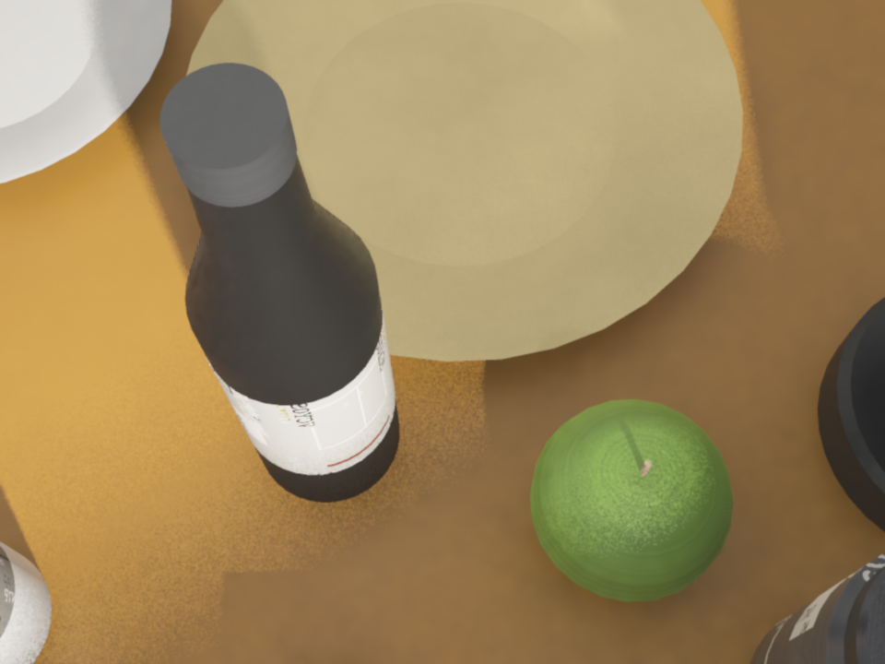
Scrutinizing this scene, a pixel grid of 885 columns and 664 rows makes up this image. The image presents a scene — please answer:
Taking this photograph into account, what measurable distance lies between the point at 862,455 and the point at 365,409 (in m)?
0.20

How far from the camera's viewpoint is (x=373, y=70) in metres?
0.55

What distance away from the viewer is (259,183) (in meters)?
0.27

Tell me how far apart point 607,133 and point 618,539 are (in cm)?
21.6

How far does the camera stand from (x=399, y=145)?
0.53 m

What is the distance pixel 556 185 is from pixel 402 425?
0.13 m

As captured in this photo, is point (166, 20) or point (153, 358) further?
point (166, 20)

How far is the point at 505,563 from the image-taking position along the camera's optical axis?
0.45 m

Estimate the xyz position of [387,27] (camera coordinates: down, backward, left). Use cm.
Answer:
(-15.1, -55.7, 2.7)

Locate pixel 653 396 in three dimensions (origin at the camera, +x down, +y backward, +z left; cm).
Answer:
(2.7, -48.0, -9.0)

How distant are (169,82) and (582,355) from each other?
24.3 centimetres

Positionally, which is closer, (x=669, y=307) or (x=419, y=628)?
(x=419, y=628)

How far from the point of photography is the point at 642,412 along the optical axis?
1.348ft

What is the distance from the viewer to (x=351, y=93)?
1.774 ft

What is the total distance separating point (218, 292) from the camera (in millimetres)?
317

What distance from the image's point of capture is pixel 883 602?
0.32 m

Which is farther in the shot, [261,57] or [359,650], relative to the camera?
[261,57]
